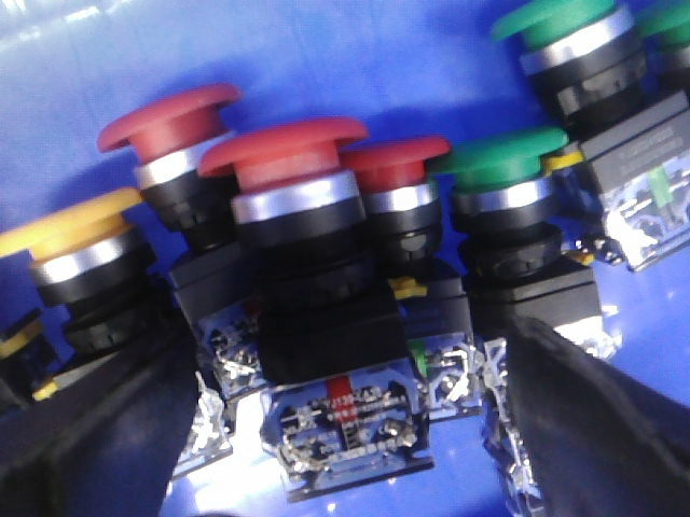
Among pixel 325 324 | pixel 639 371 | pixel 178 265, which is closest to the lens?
pixel 325 324

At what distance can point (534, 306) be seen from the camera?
5.67 inches

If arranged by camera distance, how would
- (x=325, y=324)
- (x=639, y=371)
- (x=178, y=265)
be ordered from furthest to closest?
(x=639, y=371), (x=178, y=265), (x=325, y=324)

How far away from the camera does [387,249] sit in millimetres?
140

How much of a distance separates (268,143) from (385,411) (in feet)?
0.203

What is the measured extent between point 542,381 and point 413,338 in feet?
0.166

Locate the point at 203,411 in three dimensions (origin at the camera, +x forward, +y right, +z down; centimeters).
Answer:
(14.0, -3.8, 4.7)

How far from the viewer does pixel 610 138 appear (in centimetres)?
14.3

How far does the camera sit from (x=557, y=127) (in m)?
0.142

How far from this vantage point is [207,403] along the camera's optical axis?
14.0 cm

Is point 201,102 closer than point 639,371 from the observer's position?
Yes

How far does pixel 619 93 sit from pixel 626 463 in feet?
0.348

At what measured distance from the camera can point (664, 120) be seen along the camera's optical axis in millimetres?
144

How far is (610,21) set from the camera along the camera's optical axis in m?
0.138

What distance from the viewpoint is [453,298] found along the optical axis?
142mm

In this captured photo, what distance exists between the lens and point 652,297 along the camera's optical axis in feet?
0.591

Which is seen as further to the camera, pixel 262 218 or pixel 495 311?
pixel 495 311

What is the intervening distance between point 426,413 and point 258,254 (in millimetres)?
56

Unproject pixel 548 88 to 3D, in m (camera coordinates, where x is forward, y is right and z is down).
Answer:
(0.147, 0.056, -0.040)

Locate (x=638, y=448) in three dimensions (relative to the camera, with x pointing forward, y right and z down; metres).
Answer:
(0.069, 0.038, 0.028)

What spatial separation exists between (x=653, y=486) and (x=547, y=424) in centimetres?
2.8

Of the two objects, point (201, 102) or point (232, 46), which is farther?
point (232, 46)

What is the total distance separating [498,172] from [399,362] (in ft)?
0.196
